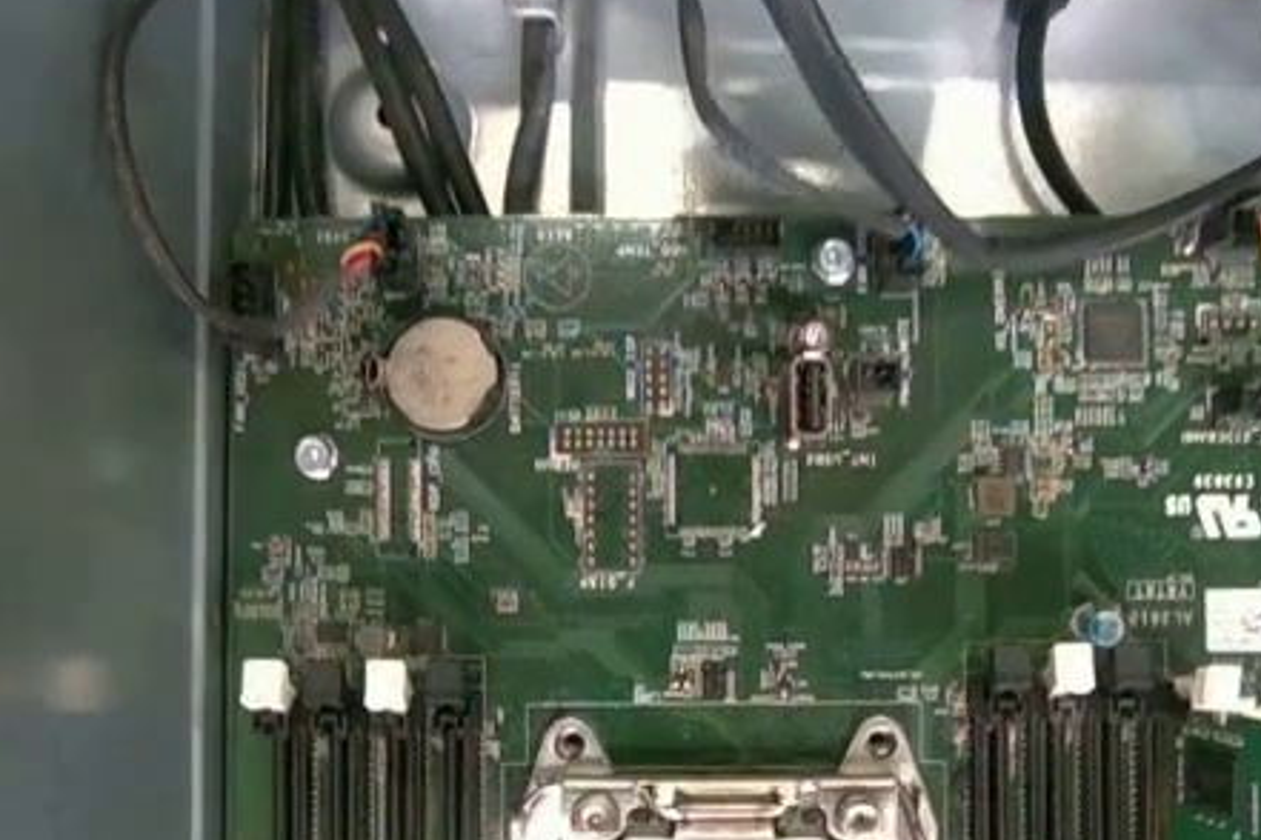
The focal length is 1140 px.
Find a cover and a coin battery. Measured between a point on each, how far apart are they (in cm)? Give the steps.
Cover: pixel (713, 815), depth ≈ 19.8 cm
Coin battery: pixel (447, 372), depth ≈ 20.1 cm
Difference in the image plane ≈ 9.1 cm
Depth difference = 20.1 - 19.8 = 0.3 cm
Straight-line distance = √(difference in the image plane² + depth difference²) = √(9.1² + 0.3²) = 9.1 cm
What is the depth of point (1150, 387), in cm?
20.8
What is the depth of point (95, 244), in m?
0.17
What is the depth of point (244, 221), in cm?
21.1
